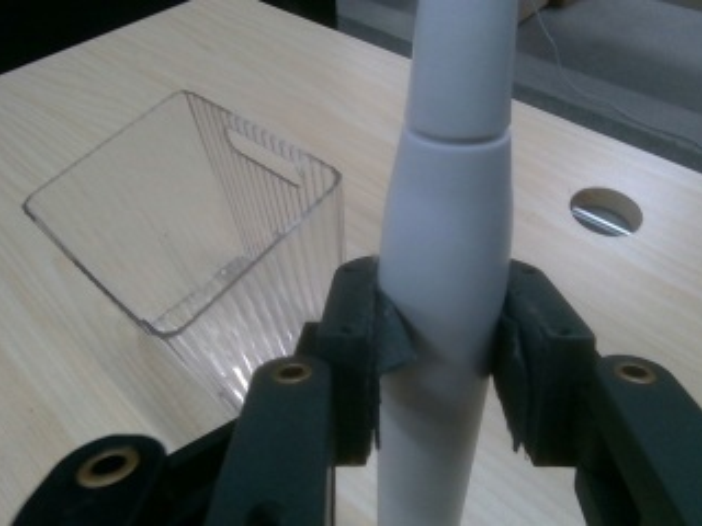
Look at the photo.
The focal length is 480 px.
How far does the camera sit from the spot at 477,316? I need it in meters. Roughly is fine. 0.08 meters.
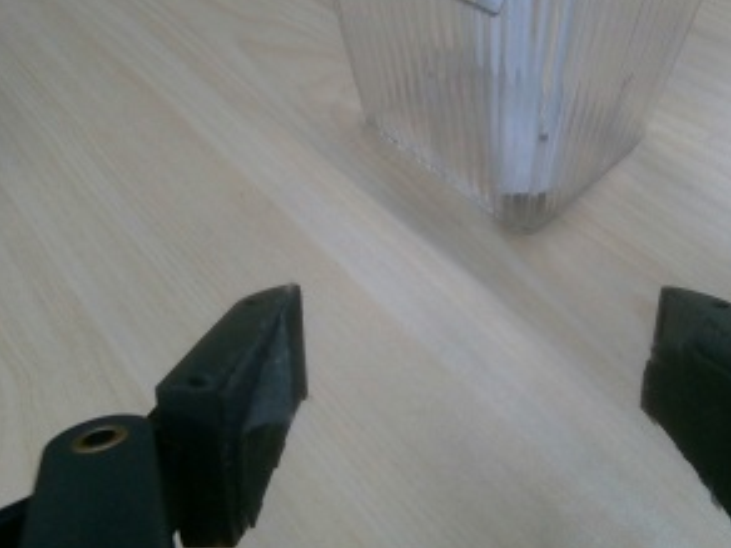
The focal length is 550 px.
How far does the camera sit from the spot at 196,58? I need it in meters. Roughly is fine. 0.30 meters.
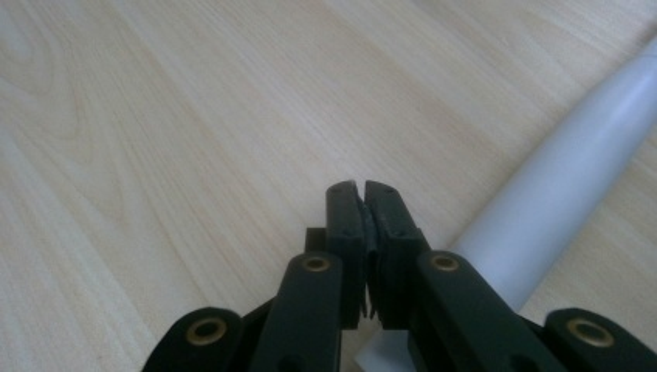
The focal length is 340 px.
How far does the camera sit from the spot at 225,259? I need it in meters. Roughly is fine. 0.12 meters.
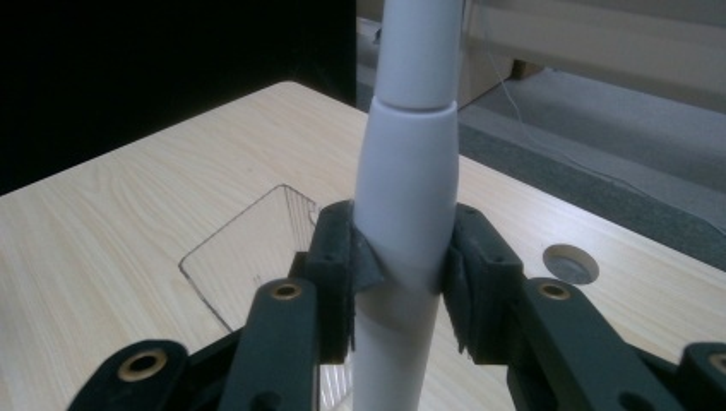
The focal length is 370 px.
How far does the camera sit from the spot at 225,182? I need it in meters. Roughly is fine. 0.47 meters.
